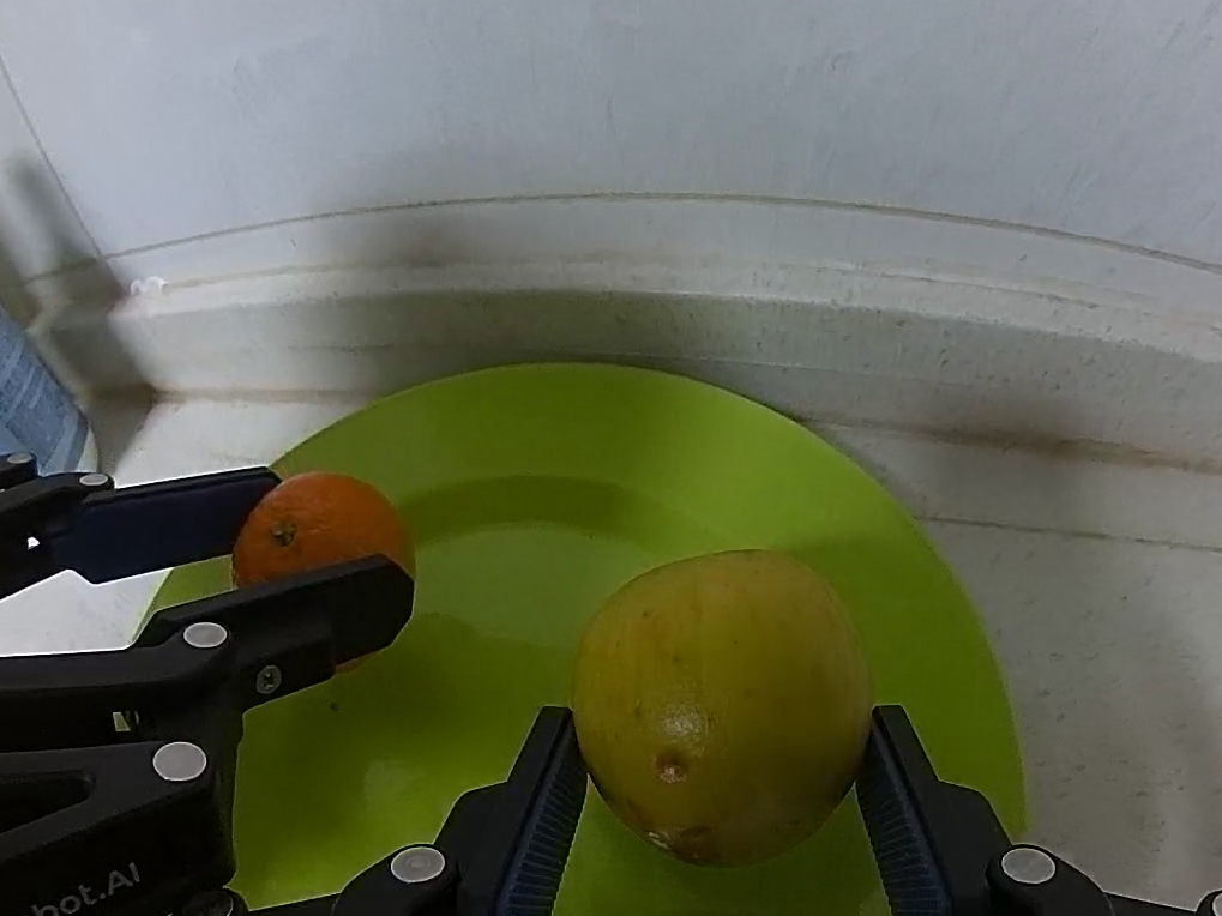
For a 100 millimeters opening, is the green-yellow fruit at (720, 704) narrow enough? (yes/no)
Yes.

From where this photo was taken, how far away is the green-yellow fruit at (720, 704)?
~92 millimeters.

